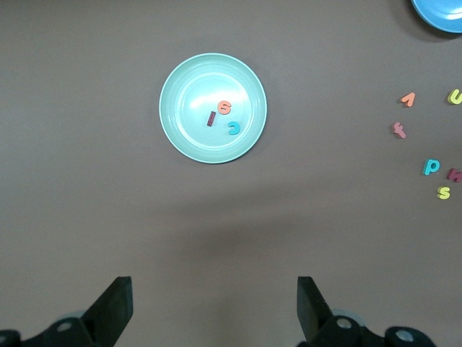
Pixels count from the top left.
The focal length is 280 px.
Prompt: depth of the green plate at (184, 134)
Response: Relative to the camera, the green plate at (184, 134) sits at a depth of 53.2 centimeters.

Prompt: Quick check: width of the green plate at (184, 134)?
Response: The real width of the green plate at (184, 134) is roughly 19.7 centimeters.

